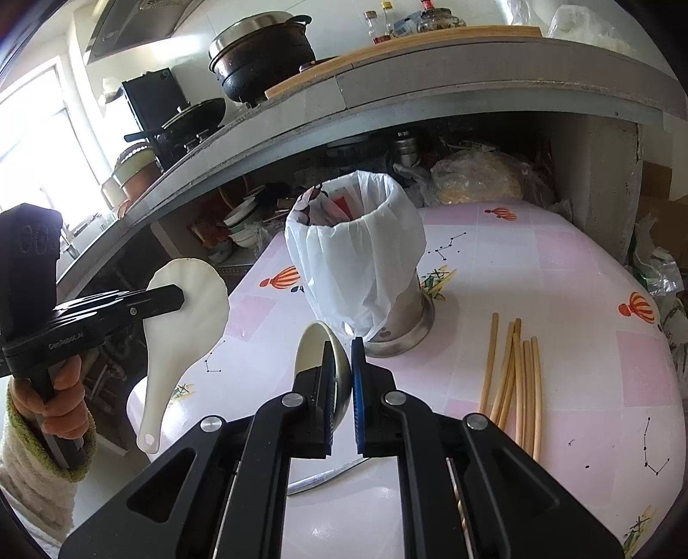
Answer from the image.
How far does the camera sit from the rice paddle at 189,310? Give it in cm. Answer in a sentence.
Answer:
In camera coordinates, the rice paddle at 189,310 has a depth of 16.7 cm.
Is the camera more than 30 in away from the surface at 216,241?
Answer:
Yep
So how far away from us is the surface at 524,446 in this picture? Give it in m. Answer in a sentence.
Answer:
Along the camera's viewing axis, the surface at 524,446 is 0.153 m out.
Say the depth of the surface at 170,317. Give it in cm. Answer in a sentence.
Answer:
The camera sees the surface at 170,317 at a depth of 16.1 cm.
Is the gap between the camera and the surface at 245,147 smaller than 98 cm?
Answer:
Yep
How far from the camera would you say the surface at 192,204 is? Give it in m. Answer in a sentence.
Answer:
The distance between the lens and the surface at 192,204 is 1.015 m.
